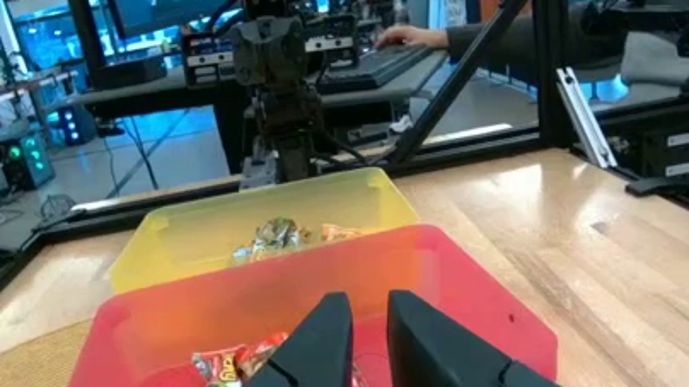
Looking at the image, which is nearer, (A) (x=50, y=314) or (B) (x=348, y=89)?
(A) (x=50, y=314)

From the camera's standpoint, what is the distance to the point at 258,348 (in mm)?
387

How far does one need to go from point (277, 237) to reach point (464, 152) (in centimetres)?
35.8

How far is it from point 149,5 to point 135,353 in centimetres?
102.2

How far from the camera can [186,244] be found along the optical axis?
1.904 feet

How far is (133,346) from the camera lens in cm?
40.1

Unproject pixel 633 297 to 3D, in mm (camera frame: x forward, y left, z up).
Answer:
(417, -213, -77)

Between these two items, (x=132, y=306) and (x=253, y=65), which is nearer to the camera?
(x=132, y=306)

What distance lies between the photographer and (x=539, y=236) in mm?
538

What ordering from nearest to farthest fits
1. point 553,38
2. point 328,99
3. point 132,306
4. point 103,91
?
point 132,306 → point 553,38 → point 328,99 → point 103,91

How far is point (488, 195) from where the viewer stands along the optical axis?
665 millimetres

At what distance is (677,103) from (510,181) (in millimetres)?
342

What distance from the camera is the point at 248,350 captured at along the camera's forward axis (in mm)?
390

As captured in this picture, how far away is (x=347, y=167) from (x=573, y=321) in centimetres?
45.7

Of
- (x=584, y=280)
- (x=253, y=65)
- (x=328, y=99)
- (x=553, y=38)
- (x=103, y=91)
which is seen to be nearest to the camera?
(x=584, y=280)

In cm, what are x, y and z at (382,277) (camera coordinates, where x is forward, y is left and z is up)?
(43.8, -2.9, -6.6)

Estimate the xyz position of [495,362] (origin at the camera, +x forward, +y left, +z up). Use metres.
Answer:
(0.075, -0.020, -0.023)

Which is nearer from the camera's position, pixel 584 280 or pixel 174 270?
pixel 584 280

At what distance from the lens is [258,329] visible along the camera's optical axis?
0.43 metres

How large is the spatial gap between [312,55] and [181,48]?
0.14 m

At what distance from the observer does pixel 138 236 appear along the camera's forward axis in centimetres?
53.8

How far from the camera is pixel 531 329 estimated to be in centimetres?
29.5

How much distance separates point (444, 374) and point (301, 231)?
50.8 cm
